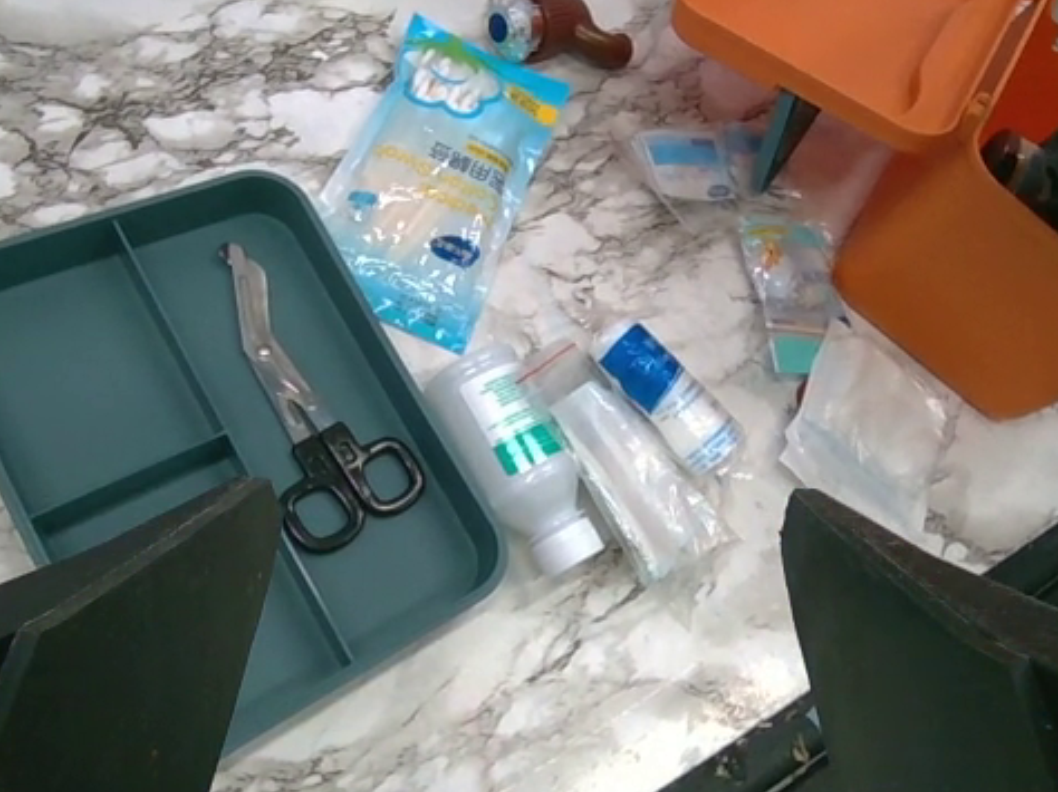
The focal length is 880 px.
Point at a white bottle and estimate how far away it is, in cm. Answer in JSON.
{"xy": [518, 458], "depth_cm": 36.2}
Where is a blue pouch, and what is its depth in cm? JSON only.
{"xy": [425, 195], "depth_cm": 43.1}
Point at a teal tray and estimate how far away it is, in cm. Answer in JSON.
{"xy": [83, 335], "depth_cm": 36.1}
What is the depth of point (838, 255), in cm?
50.9
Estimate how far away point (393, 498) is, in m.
0.377
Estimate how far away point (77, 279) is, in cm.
36.9
